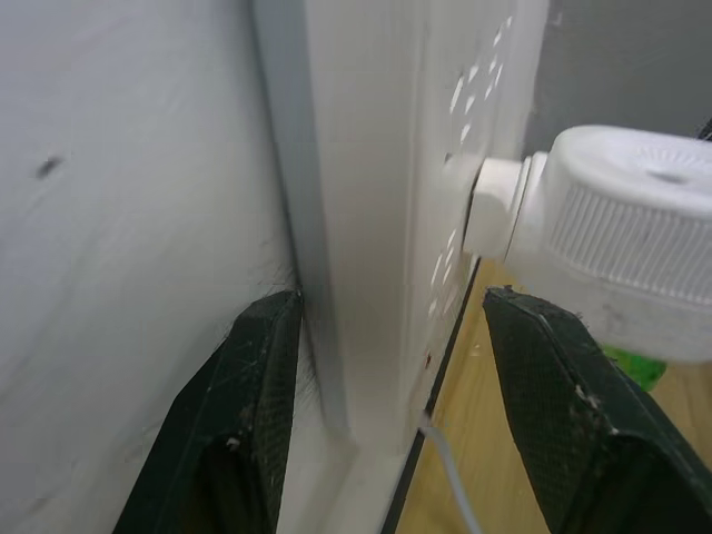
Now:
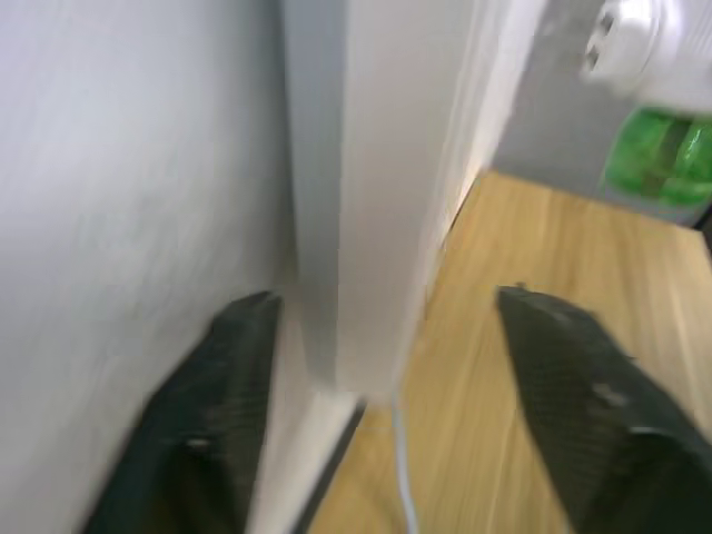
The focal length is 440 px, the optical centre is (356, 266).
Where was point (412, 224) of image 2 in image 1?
moved
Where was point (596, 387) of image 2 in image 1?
on the gripper
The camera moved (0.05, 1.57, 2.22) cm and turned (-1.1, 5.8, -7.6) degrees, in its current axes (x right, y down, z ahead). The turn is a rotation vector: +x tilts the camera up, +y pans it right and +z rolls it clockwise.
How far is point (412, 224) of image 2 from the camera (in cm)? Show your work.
Match in image 1: it moved, so can't triangulate
Depth by eye ≈ 9.3 cm
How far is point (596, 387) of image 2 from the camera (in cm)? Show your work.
Match in image 1: it moves with the camera, so can't triangulate
Depth by eye ≈ 6.3 cm
